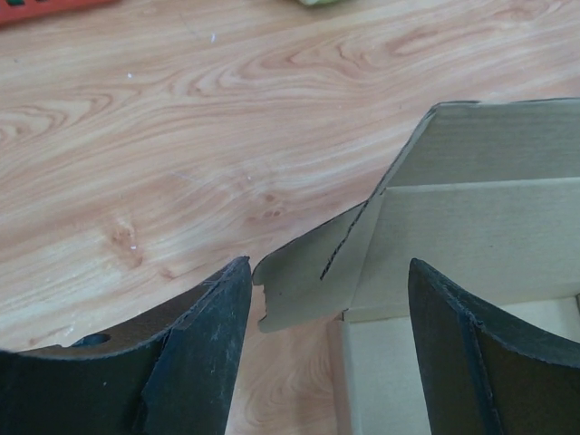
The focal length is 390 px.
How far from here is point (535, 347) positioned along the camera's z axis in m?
0.07

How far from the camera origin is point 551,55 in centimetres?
32.0

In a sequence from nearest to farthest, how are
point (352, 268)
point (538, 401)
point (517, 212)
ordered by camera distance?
point (538, 401), point (517, 212), point (352, 268)

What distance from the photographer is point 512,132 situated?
0.10 m

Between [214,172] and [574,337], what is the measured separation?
266 mm

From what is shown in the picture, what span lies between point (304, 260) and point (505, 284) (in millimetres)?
118

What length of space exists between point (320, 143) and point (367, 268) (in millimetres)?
134

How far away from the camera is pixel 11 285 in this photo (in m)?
0.23

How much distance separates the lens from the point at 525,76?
0.31m

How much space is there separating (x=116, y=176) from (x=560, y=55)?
14.62 inches

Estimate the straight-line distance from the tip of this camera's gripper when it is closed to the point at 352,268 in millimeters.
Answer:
18

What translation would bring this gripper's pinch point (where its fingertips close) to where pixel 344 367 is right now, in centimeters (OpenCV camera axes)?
(1.7, 6.7, 7.3)

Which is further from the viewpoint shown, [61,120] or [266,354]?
[61,120]

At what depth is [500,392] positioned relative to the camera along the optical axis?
65mm

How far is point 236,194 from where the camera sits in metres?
0.26

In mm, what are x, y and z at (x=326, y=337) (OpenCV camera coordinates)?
(23, 74, 239)

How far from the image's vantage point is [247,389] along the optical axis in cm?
22.7

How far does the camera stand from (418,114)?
0.29 m

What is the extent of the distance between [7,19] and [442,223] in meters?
0.29

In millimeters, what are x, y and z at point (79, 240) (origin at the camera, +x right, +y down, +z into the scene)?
(-124, 14, 245)

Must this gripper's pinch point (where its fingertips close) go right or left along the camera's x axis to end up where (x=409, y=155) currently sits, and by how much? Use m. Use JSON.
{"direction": "right", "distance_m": 0.018}

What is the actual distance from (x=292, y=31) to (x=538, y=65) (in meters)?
0.21

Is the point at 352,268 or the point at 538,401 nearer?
the point at 538,401

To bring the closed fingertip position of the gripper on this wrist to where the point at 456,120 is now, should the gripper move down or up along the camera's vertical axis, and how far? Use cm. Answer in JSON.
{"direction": "up", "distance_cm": 4.3}

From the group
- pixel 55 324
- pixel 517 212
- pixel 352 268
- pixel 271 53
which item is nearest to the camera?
pixel 517 212

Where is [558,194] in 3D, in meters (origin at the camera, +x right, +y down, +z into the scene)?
(0.096, -0.008, 0.130)
